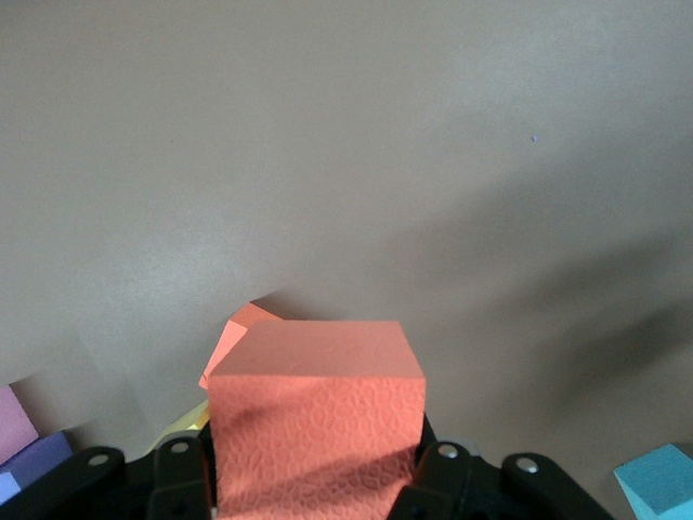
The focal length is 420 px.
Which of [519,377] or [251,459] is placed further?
[519,377]

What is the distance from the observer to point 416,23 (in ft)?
1.12

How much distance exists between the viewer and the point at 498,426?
395 mm

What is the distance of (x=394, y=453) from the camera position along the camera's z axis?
0.12 meters

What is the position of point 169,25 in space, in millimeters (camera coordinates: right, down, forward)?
(-151, -200, 348)

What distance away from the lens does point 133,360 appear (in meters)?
0.40

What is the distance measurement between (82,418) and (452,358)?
361 mm

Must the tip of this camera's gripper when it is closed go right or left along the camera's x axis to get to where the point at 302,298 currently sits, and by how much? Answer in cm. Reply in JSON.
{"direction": "left", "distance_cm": 3.2}

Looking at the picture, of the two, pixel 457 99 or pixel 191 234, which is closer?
pixel 457 99

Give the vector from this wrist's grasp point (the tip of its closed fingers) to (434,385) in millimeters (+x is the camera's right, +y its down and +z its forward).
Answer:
(89, 50, 226)

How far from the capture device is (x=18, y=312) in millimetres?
391

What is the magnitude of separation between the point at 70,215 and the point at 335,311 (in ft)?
0.83

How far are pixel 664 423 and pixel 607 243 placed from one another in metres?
0.18

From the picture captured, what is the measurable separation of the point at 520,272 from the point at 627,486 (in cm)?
22.1

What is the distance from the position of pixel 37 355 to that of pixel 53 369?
0.02 m

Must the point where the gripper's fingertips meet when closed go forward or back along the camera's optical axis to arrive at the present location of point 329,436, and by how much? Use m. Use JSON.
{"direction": "back", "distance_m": 0.048}

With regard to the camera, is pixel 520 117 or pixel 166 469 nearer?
pixel 166 469

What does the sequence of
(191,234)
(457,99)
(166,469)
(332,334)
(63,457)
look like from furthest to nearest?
(63,457)
(191,234)
(457,99)
(332,334)
(166,469)

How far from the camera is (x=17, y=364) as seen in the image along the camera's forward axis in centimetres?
39.9

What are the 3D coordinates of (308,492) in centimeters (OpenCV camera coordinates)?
(-1.2, 6.4, 11.8)

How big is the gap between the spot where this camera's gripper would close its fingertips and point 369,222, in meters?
0.23

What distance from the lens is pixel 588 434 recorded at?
39.4cm

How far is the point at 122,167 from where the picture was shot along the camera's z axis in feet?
1.21

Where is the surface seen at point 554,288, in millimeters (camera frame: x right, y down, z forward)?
(183, 21, 373)

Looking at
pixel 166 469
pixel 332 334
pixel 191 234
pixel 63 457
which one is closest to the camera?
pixel 166 469

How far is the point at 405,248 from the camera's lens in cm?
37.2

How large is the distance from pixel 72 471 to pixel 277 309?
28.3 centimetres
